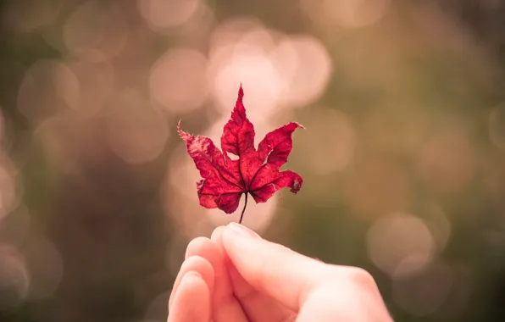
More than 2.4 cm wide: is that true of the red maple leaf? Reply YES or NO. YES
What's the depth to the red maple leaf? about 27.2 cm
